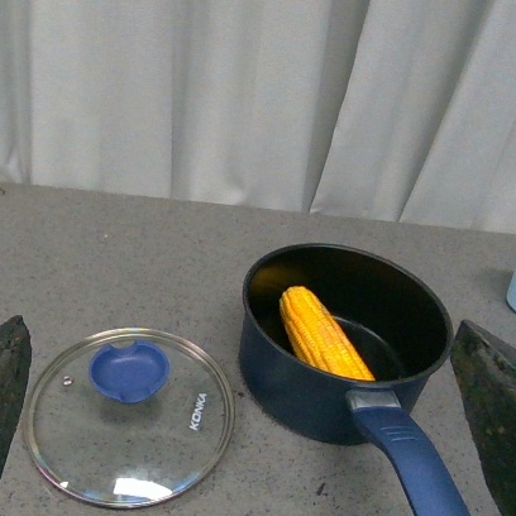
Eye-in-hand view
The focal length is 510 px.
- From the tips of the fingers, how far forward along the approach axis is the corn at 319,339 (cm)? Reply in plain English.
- In the pointing direction, the distance still to close between the jaws and the corn at 319,339 is 23.7 centimetres.
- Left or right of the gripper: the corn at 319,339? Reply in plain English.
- Relative to the end effector, the corn at 319,339 falls on the right.
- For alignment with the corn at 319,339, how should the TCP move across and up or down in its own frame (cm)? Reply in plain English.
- To line the gripper up with the corn at 319,339 in its own frame, it should move 9.5 centimetres right and 20.6 centimetres down.
